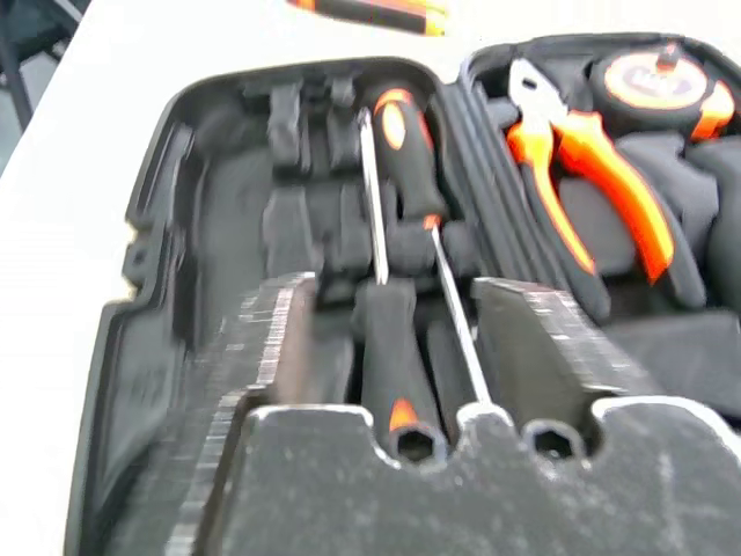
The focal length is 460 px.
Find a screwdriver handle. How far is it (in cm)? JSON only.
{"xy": [405, 147], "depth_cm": 20.7}
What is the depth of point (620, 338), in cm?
15.1
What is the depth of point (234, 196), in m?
0.221
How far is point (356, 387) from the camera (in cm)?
15.1
